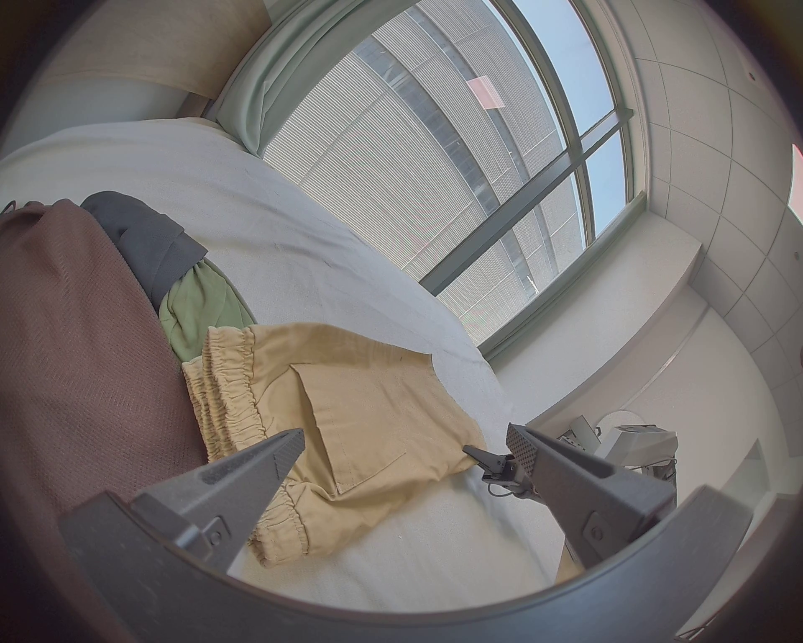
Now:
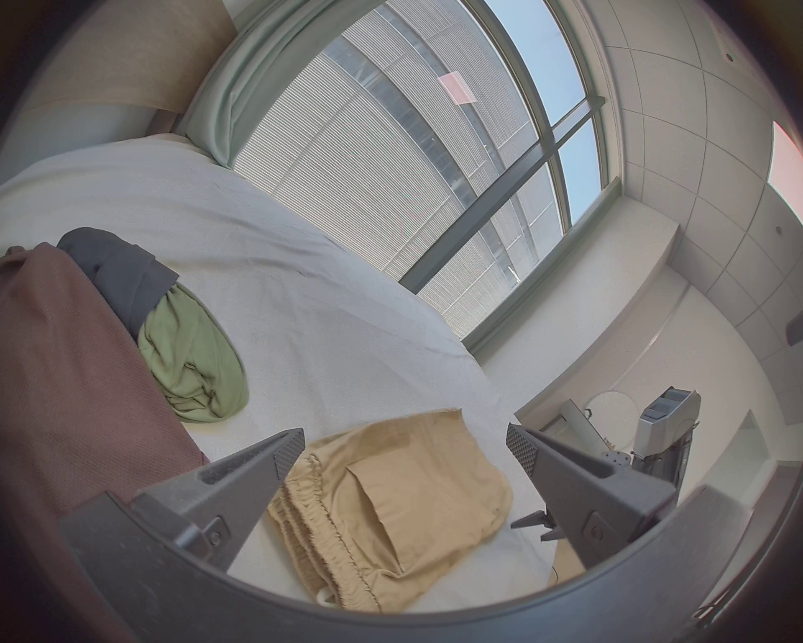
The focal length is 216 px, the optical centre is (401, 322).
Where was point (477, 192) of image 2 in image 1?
[500, 199]
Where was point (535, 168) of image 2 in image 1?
[561, 178]
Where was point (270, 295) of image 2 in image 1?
[297, 282]
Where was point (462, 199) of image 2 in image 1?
[484, 205]
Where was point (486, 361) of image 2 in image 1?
[500, 369]
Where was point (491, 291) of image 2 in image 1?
[508, 300]
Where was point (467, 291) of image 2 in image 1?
[485, 298]
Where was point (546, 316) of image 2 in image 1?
[562, 328]
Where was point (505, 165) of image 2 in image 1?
[529, 173]
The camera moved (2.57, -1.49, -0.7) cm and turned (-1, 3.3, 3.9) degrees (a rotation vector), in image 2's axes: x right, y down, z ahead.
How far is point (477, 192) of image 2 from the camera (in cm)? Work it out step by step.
Match in image 1: (500, 199)
Lens distortion: too large to triangulate
Depth by eye ≈ 134.2 cm
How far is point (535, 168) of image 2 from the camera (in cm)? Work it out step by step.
Match in image 1: (561, 178)
Lens distortion: too large to triangulate
Depth by eye ≈ 119.7 cm
